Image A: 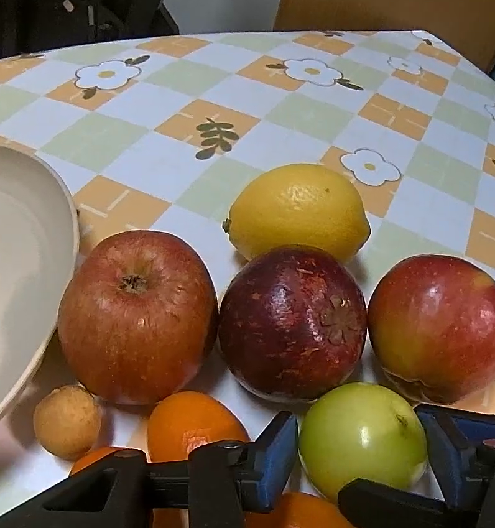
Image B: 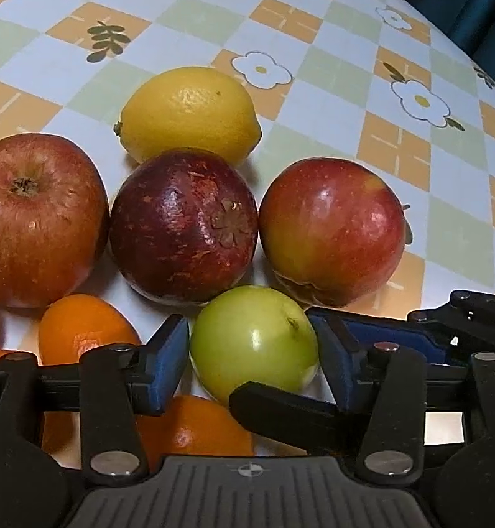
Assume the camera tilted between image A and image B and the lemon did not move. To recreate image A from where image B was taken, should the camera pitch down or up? up
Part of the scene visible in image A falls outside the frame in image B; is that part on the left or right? left
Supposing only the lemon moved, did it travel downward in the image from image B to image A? yes
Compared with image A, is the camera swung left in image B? no
